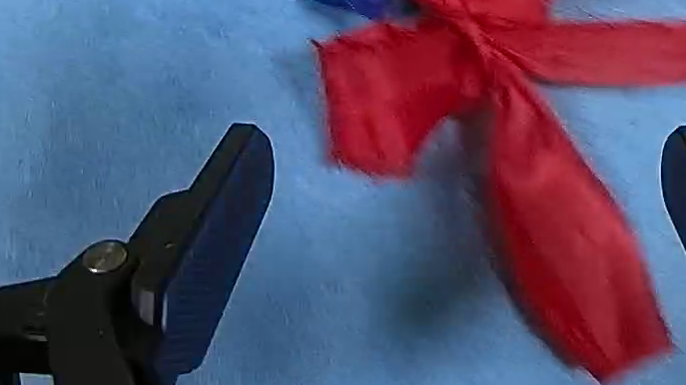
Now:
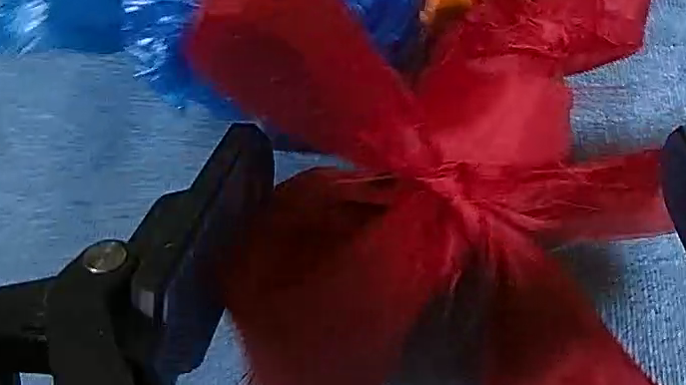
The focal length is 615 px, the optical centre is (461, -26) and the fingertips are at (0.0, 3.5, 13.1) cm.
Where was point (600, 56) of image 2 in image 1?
out of view
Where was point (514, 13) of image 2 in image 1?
out of view
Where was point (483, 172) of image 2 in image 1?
[494, 20]
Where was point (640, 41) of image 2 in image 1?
out of view
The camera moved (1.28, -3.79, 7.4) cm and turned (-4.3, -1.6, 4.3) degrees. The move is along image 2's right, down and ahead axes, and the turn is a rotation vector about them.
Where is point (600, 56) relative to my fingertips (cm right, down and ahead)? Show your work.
In image 1: out of view, so can't triangulate
Depth ≈ 15.0 cm
Right of the camera = (x - centre x) * depth / focal length = (600 - 461) * 15.0 / 615 = 3.4 cm
Down from the camera = (y - centre y) * depth / focal length = (56 - (-26)) * 15.0 / 615 = 2.0 cm
Offset = (right, down, depth) - fingertips = (3.4, 2.0, 15.0) - (0.0, 3.5, 13.1) = (3.4, -1.5, 1.9) cm
Between the fingers? no
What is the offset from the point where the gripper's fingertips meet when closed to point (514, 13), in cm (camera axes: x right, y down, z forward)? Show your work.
In image 1: out of view, so can't triangulate
Depth ≈ 14.6 cm
Right of the camera = (x - centre x) * depth / focal length = (514 - 461) * 14.6 / 615 = 1.3 cm
Down from the camera = (y - centre y) * depth / focal length = (13 - (-26)) * 14.6 / 615 = 0.9 cm
Offset = (right, down, depth) - fingertips = (1.3, 0.9, 14.6) - (0.0, 3.5, 13.1) = (1.3, -2.6, 1.5) cm
Between the fingers? no
